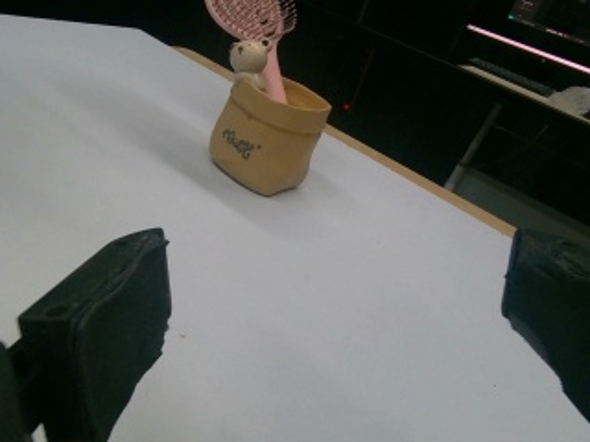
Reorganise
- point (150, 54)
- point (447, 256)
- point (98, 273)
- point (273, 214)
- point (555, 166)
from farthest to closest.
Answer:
point (555, 166) > point (150, 54) > point (447, 256) > point (273, 214) > point (98, 273)

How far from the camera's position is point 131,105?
1.266 ft

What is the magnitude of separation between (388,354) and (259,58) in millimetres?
219

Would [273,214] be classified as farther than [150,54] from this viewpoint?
No

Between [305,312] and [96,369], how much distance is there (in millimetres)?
171

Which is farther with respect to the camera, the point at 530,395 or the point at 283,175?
the point at 283,175

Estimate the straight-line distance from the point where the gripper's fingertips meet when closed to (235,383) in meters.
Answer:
0.099

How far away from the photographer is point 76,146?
29.5 cm

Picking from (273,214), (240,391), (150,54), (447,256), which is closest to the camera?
(240,391)

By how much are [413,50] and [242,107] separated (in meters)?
0.978

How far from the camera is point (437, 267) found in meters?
0.315

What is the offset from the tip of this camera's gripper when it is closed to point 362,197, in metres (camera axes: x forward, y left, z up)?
(0.267, -0.053, 0.028)

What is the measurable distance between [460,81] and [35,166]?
1076 mm

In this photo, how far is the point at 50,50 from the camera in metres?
0.433

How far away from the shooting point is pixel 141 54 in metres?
0.527

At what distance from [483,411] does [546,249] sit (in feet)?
0.547

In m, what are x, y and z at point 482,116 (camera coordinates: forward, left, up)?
(1.544, -0.730, 0.407)

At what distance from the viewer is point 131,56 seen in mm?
511

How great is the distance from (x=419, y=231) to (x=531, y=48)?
4.544 feet

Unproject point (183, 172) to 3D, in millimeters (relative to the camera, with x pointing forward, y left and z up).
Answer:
(313, 87, 38)

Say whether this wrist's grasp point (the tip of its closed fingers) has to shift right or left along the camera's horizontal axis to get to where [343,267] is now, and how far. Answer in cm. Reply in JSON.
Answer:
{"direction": "right", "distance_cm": 2.2}

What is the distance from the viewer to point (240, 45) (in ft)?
0.947

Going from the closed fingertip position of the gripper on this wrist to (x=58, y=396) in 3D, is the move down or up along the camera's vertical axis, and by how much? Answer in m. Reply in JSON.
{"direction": "down", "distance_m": 0.020}

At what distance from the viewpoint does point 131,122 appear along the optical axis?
1.169 feet

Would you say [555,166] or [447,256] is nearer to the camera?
[447,256]

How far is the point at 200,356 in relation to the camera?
0.600ft

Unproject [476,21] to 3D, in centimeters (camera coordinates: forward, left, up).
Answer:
(142.5, -65.6, 72.3)
